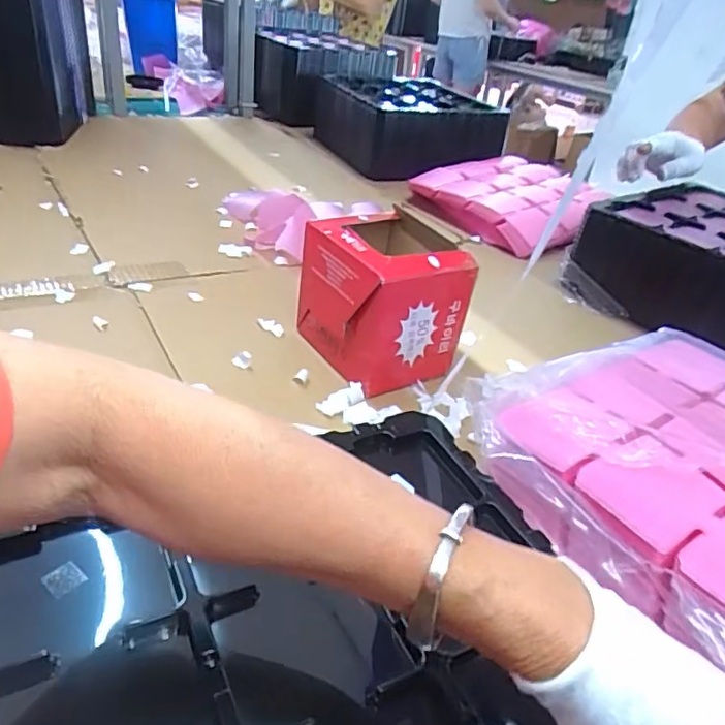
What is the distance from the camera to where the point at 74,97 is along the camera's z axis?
1.472 metres

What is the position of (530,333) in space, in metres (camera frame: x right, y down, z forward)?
(0.247, -0.043, 0.869)

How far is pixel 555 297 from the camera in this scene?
2.953 feet

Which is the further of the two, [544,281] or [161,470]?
[544,281]

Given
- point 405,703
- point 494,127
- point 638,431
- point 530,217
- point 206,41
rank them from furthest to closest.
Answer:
point 206,41 → point 494,127 → point 530,217 → point 638,431 → point 405,703

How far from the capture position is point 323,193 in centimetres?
124.2

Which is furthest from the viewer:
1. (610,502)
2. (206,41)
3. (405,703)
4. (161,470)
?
(206,41)

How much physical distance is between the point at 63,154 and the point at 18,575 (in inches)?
40.60

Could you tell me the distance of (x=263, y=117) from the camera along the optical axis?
1.623 metres

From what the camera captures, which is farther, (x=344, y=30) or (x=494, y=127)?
(x=344, y=30)

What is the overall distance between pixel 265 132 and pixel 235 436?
1397 mm

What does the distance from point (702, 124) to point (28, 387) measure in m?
1.157

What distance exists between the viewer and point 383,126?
1287 millimetres

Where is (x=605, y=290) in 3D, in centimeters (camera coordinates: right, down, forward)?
(36.1, -10.7, 87.7)

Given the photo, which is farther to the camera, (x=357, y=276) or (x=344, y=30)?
(x=344, y=30)

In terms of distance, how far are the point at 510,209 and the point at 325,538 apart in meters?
0.931

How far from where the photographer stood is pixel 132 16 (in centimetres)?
175.1

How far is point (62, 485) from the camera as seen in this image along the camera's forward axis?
0.233 m

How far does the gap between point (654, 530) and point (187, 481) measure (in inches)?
12.25

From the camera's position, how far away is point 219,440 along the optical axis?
234mm

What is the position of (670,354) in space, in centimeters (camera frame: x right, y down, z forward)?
(30.4, -0.8, 58.3)

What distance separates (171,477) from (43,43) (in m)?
1.310

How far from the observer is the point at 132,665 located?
1.191 ft
